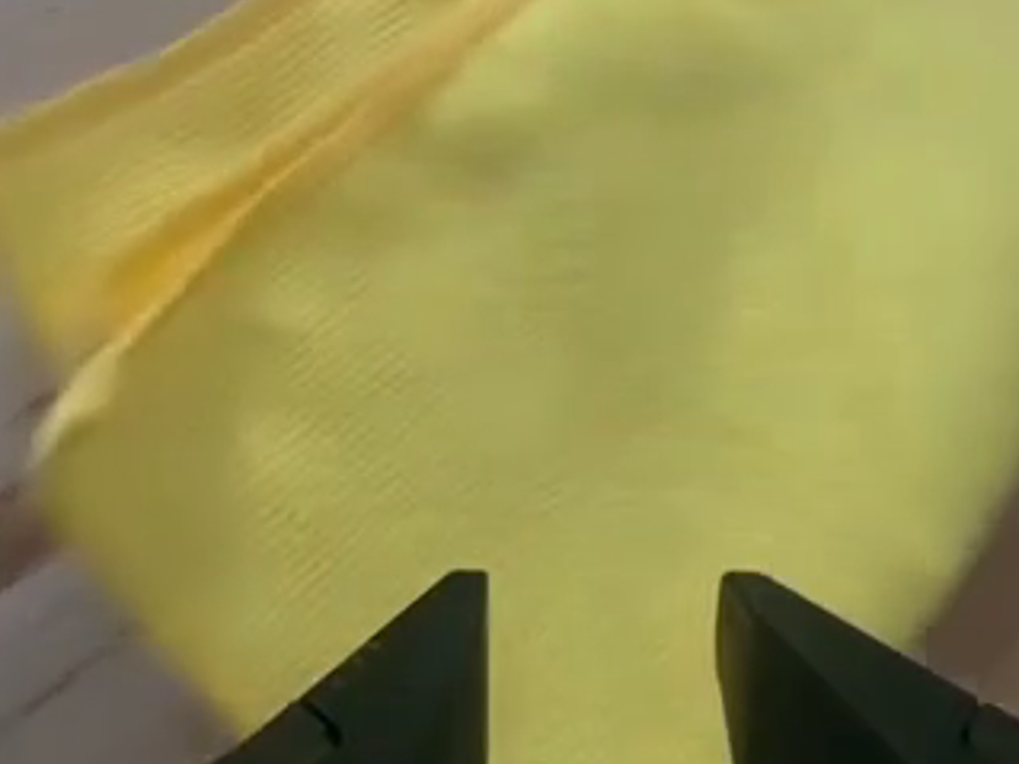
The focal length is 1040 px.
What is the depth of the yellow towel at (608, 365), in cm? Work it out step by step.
Actual span ≈ 16.8 cm
Endpoints: (184, 45), (928, 608)
Span in pixels = √((928 - 184)² + (608 - 45)²) = 933 px
Depth = focal length · actual span / span in pixels = 1040 · 16.8 / 933 = 18.7 cm
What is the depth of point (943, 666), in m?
0.198
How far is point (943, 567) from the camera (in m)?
0.190
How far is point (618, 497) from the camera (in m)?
0.178
